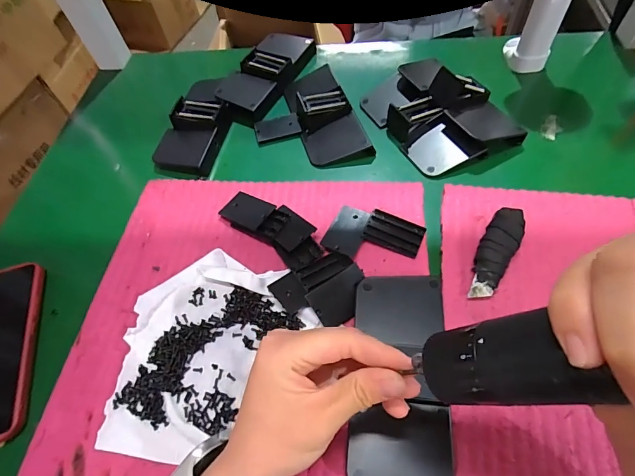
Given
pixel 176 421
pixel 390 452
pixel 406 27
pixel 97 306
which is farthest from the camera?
pixel 406 27

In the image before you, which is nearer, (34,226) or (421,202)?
(421,202)

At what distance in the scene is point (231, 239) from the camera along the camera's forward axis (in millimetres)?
383

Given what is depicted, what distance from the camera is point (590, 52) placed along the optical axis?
52.3 cm

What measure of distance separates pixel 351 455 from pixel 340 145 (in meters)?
0.313

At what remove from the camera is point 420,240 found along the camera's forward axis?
0.356 metres

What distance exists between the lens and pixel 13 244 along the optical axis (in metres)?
0.448

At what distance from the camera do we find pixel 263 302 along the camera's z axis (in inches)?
13.22

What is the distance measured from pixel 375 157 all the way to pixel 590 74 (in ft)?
1.160

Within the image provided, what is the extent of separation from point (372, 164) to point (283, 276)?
17.5 centimetres

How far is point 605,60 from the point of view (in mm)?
508

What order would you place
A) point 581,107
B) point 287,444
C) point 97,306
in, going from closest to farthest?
point 287,444
point 97,306
point 581,107

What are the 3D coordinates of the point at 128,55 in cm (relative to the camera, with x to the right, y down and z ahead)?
(-29.1, -28.1, 57.3)

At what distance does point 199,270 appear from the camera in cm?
35.7

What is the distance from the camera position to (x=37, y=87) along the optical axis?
1.269 meters

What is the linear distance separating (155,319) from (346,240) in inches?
7.46

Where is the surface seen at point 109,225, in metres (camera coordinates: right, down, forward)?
(-0.313, -0.020, 0.561)

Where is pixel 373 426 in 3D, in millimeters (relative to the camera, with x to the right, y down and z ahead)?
(40, 134, 266)

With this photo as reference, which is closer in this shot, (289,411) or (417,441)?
(289,411)

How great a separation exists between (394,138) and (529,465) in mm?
336

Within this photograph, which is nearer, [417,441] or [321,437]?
[321,437]

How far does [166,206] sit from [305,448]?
0.303 m

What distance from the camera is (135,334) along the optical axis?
12.97 inches
